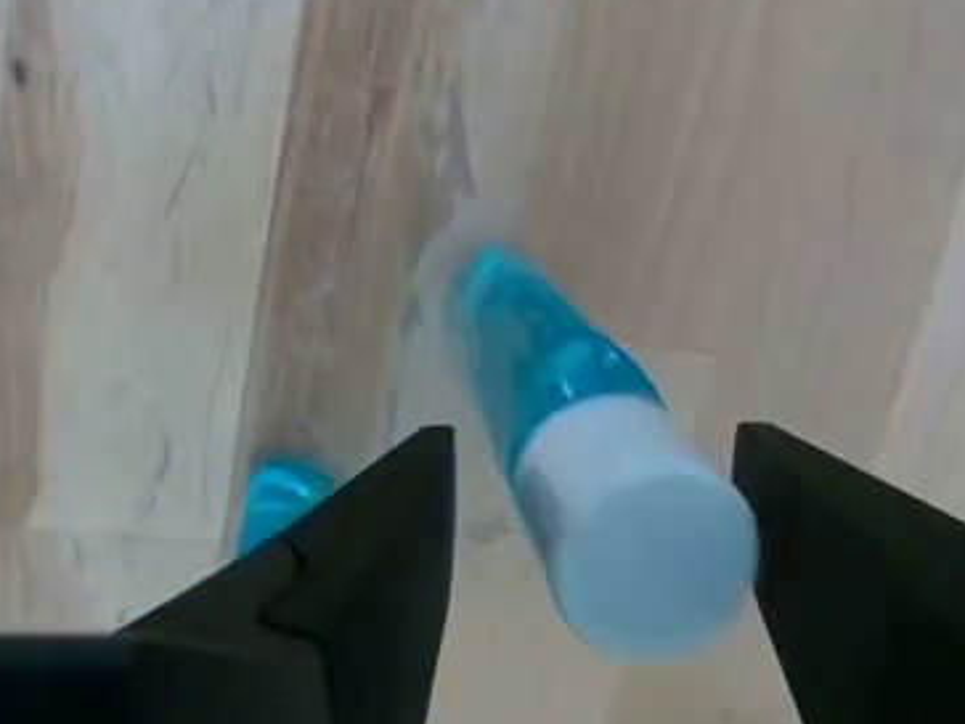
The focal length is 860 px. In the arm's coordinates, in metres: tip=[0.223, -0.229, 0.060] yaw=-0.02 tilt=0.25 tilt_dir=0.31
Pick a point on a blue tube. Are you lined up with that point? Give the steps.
Blue tube: at (584, 441)
Where the gripper would land: (590, 452)
Gap right in the image ≈ -0.005 m
Gap up in the image ≈ 0.008 m
Image right, in the arm's axes = (cos(yaw), sin(yaw)) = (cos(-0.02), sin(-0.02)) = (1.000, -0.020)
Image up, in the arm's axes = (-sin(yaw), cos(yaw)) = (0.020, 1.000)
Move = gap right · image right + gap up · image up = -0.005 · (1.000, -0.020) + 0.008 · (0.020, 1.000) = (-0.005, 0.008) m
New position = tip + move = (0.223, -0.229) + (-0.005, 0.008) = (0.218, -0.221) m
Length of the move = √((-0.005)² + 0.008²) = 0.009 m
Lined up (within 0.02 m)? 0.009 < 0.02, so yes
